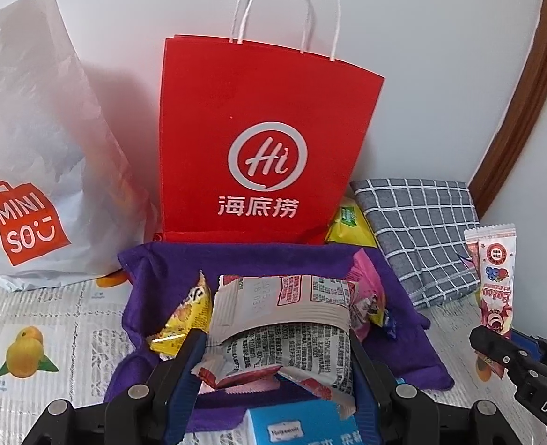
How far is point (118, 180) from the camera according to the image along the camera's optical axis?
276mm

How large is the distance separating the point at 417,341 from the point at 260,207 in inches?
10.02

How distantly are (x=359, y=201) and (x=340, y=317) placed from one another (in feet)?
1.21

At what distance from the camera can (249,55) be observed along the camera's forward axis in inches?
8.94

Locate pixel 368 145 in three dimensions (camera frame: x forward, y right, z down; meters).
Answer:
(0.459, 0.159, -0.134)

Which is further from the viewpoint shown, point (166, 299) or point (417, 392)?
point (166, 299)

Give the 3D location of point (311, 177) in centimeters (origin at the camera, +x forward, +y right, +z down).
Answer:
(32.8, 4.4, -5.3)

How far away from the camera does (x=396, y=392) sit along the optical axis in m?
0.07

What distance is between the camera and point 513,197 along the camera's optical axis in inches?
20.03

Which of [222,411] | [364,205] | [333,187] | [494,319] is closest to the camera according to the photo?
[494,319]

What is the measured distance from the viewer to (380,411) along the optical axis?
6.4 cm

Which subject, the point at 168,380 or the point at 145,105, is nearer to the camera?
the point at 168,380

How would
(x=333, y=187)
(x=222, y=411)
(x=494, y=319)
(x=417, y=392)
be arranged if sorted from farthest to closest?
(x=333, y=187)
(x=222, y=411)
(x=494, y=319)
(x=417, y=392)

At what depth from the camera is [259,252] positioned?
36.4cm

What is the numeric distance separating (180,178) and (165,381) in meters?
0.24

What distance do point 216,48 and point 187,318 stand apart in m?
0.24

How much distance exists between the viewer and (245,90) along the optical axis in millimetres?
247

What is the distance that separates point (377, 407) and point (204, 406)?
20.0cm

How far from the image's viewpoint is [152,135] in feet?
1.15

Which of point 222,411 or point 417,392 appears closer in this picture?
point 417,392

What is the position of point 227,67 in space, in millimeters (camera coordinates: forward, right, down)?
(229, -40, -140)

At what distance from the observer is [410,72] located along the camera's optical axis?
382mm

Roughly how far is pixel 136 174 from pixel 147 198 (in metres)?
0.06
